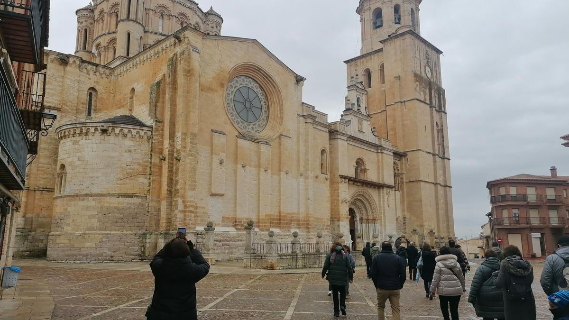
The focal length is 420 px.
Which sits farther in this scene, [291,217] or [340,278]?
[291,217]

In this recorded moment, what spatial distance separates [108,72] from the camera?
1031 inches

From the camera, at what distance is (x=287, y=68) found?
27703mm

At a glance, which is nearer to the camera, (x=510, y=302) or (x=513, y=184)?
(x=510, y=302)

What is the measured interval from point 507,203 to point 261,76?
93.1 ft

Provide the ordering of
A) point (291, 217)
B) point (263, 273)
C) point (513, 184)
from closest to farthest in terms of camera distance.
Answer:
point (263, 273) < point (291, 217) < point (513, 184)

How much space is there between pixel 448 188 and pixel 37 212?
33.5 m

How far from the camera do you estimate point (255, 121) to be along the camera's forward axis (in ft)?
84.0

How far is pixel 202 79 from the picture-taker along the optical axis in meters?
21.9

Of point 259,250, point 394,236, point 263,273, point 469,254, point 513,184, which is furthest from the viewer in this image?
point 469,254

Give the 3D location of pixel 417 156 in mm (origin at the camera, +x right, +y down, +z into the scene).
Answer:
(11591, -331, 36500)

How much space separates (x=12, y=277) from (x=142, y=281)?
3.96 metres

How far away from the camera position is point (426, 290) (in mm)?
10375

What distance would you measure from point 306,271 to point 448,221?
26609 millimetres

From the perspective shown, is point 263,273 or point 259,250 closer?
point 263,273

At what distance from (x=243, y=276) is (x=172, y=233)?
6222mm

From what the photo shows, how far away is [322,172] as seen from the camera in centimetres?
2888

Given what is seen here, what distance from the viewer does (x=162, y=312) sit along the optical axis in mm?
4078

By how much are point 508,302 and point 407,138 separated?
33.6m

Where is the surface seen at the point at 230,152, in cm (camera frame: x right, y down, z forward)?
(-297, -39, 2294)

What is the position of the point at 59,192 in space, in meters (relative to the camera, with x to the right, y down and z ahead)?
(-11.14, 1.59, 20.69)

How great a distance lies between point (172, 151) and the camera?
2067 centimetres

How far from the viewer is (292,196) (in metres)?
26.0
